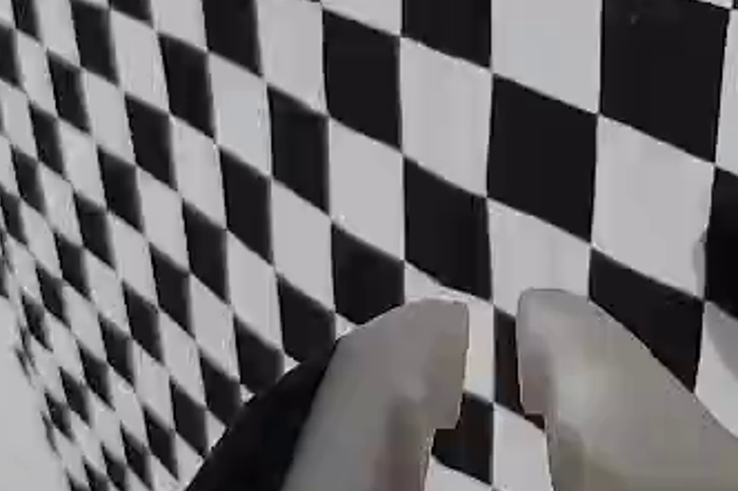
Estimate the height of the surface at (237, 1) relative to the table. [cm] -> 0.0
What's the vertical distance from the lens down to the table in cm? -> 11.5
